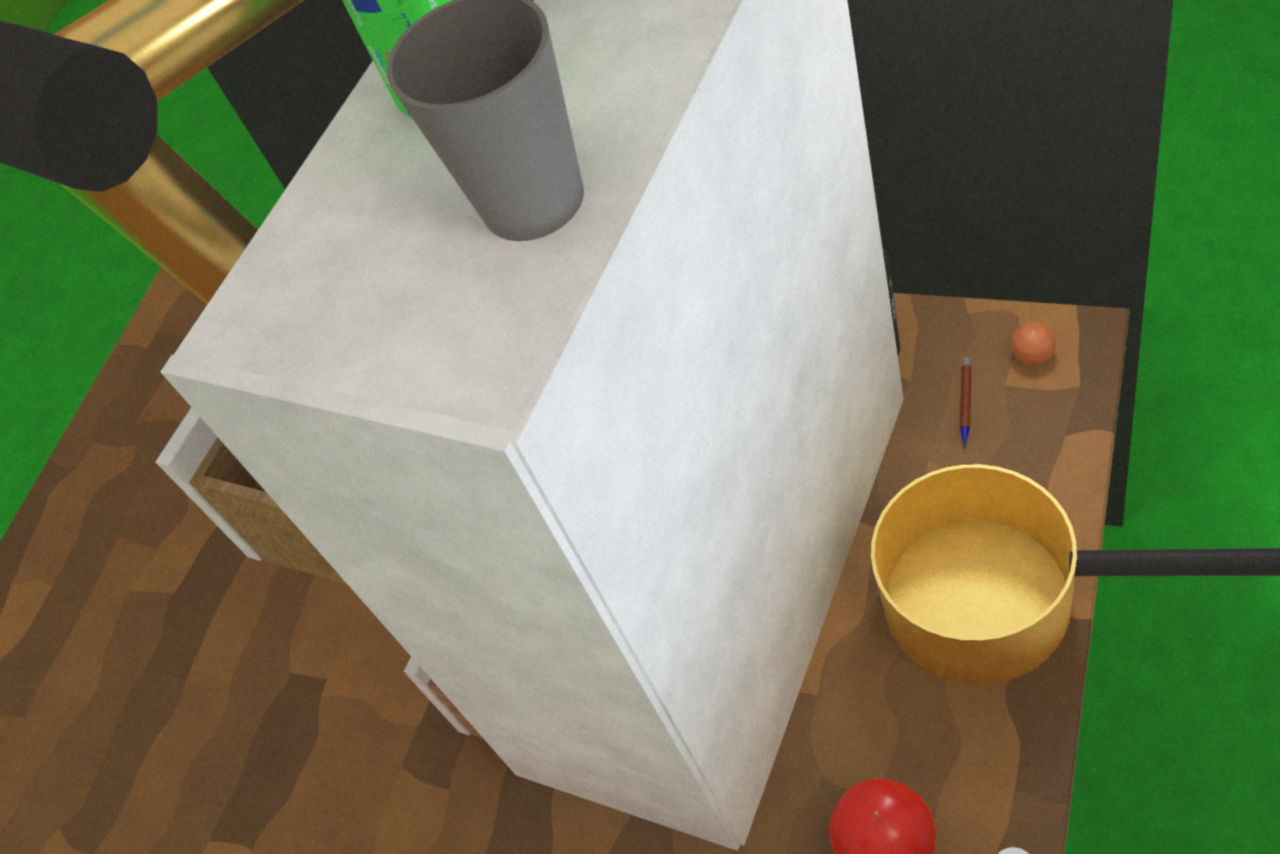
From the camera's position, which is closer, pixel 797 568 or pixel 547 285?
pixel 547 285

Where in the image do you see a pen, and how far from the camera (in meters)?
(965, 398), 1.335 meters

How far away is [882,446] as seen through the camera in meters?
1.322

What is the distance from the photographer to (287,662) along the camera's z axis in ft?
4.473

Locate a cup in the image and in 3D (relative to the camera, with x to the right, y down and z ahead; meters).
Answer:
(499, 128), at (-0.068, -0.144, 0.650)

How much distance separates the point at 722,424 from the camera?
90.3 centimetres

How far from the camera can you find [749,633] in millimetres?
1047

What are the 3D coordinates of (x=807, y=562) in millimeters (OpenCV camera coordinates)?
(144, 116, 1158)

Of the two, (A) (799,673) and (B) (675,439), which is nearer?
(B) (675,439)

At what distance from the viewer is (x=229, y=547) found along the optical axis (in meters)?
1.465

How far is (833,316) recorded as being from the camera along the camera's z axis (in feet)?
3.568

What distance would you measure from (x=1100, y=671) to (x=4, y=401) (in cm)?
229.6

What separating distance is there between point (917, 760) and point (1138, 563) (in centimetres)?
24.9

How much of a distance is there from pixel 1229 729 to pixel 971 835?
100.0cm

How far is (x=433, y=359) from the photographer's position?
69.4 centimetres

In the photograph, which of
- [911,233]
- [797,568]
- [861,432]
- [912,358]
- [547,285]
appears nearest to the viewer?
[547,285]

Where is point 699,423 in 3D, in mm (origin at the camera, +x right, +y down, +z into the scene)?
(38, -2, 865)

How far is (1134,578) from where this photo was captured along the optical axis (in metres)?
2.086

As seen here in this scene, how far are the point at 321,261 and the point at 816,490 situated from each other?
0.525 metres
